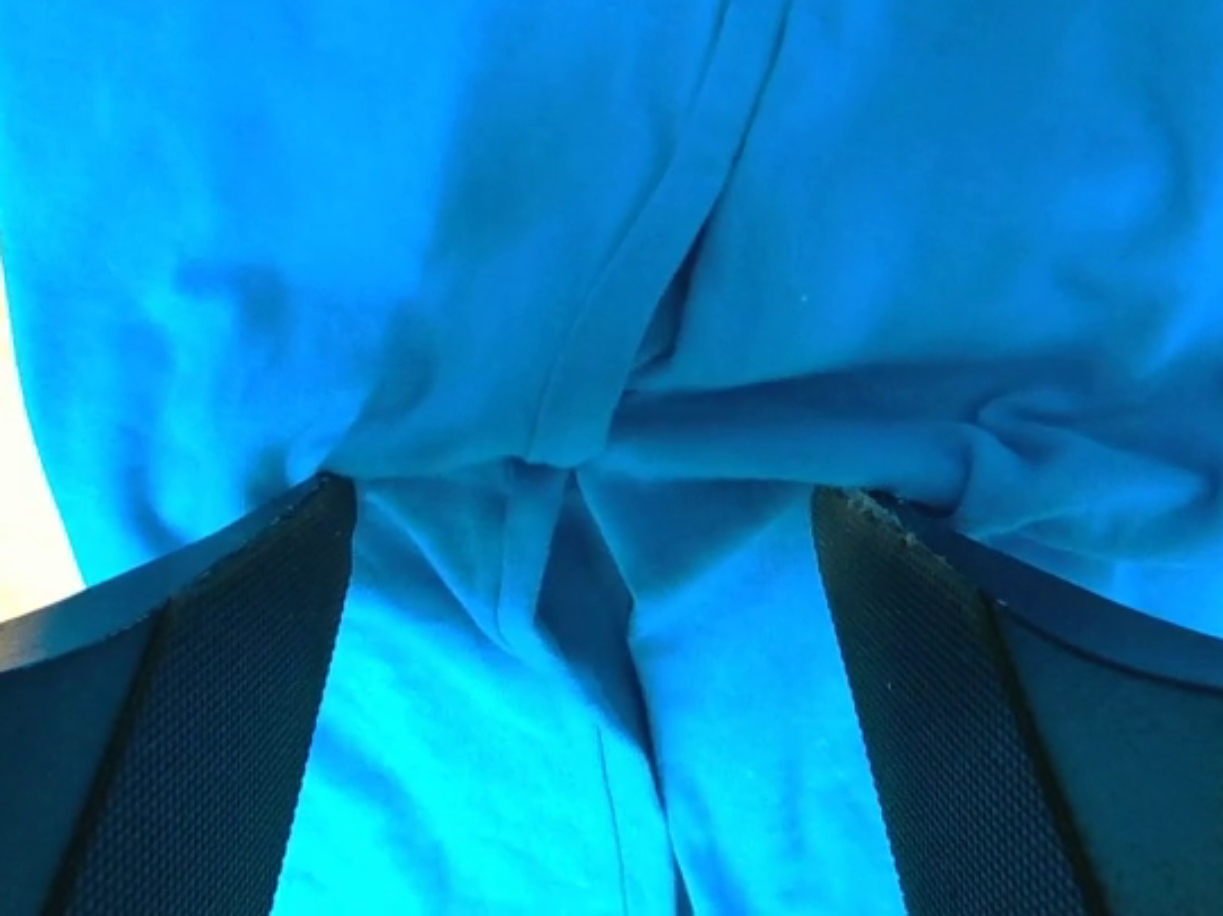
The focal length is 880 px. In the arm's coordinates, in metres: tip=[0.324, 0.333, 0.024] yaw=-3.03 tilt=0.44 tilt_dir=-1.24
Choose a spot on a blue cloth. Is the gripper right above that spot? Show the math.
Blue cloth: pixel (597, 193)
Spot straight below the gripper: (584, 489)
Error right in the picture ~ 0.003 m
Error up in the picture ~ 0.051 m
Picture right, in the arm's axes = (cos(yaw), sin(yaw)) = (cos(-3.03), sin(-3.03)) = (-0.994, -0.111)
Picture up, in the arm's axes = (-sin(yaw), cos(yaw)) = (0.111, -0.994)
Move = error right * picture right + error up * picture up = 0.003 * (-0.994, -0.111) + 0.051 * (0.111, -0.994) = (0.003, -0.051) m
Goal = tip + move = (0.324, 0.333) + (0.003, -0.051) = (0.327, 0.282) m
Length of the move = sqrt(0.003**2 + (-0.051)**2) = 0.051 m
Lined up (within 0.02 m)? 0.051 >= 0.02, so no
